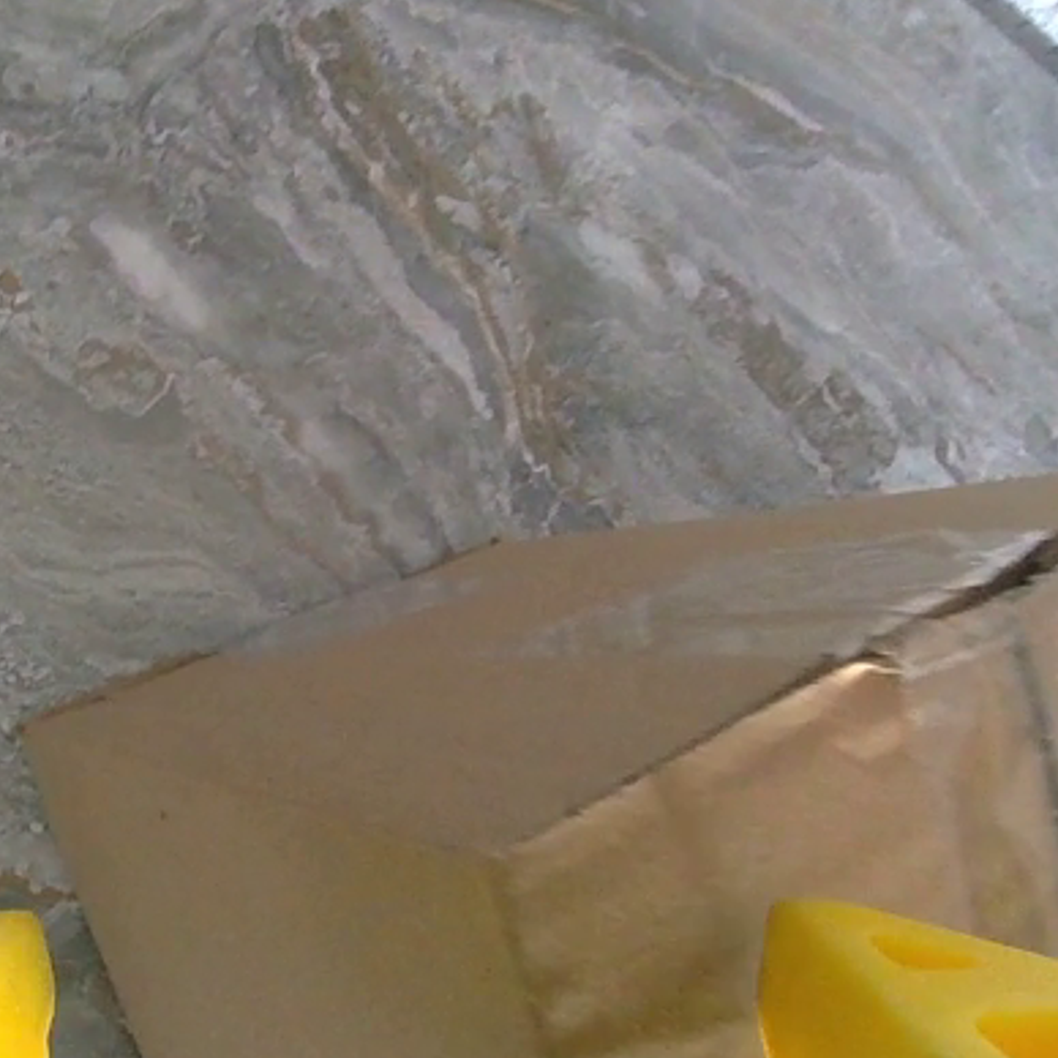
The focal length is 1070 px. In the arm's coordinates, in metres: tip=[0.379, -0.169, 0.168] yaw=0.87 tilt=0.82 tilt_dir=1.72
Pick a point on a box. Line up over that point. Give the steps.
Box: pixel (434, 857)
Spot straight below the gripper: (399, 963)
Gap right in the image ≈ 0.000 m
Gap up in the image ≈ 0.009 m
Image right, in the arm's axes = (cos(yaw), sin(yaw)) = (cos(0.87), sin(0.87)) = (0.645, 0.764)
Image up, in the arm's axes = (-sin(yaw), cos(yaw)) = (-0.764, 0.645)
Move = gap right · image right + gap up · image up = 0.000 · (0.645, 0.764) + 0.009 · (-0.764, 0.645) = (-0.007, 0.006) m
New position = tip + move = (0.379, -0.169) + (-0.007, 0.006) = (0.372, -0.163) m
Distance to move = √((-0.007)² + 0.006²) = 0.009 m
Lined up already (within 0.02 m)? 0.009 < 0.02, so yes
